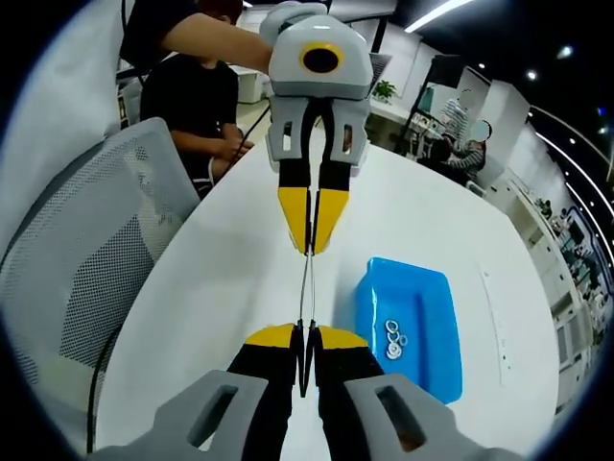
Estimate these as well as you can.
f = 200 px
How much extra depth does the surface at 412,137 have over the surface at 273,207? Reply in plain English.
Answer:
The camera's distance to the surface at 412,137 is greater than its distance to the surface at 273,207 by 159.4 cm.
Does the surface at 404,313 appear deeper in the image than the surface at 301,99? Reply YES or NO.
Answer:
YES.
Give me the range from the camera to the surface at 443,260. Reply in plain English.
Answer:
The range from the camera to the surface at 443,260 is 32.3 cm.
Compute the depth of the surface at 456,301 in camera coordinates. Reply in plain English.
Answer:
The camera depth at the surface at 456,301 is 26.4 cm.
